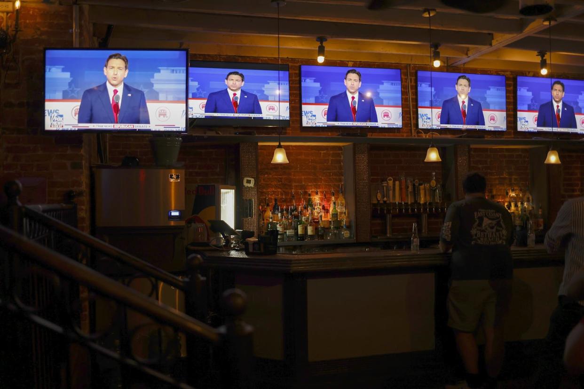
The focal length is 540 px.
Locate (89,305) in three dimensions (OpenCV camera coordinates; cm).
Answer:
(-186, 102, 496)

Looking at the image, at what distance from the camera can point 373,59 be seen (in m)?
7.28

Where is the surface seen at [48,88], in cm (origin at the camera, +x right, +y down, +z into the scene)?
(-201, -88, 447)

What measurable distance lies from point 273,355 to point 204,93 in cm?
331

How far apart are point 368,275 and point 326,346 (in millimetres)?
640

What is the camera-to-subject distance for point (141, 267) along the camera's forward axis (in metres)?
2.96

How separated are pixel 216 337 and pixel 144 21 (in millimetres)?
4452

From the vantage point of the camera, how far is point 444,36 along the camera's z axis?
625 centimetres

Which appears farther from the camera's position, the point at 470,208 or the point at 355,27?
the point at 355,27

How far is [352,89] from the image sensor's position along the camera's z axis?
6578 mm

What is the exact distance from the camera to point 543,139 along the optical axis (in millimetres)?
7273

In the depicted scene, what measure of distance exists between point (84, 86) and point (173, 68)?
0.77 meters

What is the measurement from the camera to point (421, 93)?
22.6ft

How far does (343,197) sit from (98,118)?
3.40m

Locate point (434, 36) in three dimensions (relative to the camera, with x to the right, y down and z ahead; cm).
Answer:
(163, -181, 621)

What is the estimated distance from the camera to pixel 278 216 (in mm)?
6734

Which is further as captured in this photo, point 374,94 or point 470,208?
point 374,94

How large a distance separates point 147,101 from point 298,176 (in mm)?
2708

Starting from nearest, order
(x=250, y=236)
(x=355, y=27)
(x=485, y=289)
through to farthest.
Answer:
1. (x=485, y=289)
2. (x=250, y=236)
3. (x=355, y=27)

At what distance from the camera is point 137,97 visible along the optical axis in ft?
15.5

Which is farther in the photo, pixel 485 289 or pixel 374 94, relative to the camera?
pixel 374 94

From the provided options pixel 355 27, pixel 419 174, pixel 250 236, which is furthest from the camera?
pixel 419 174

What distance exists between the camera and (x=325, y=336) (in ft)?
13.6
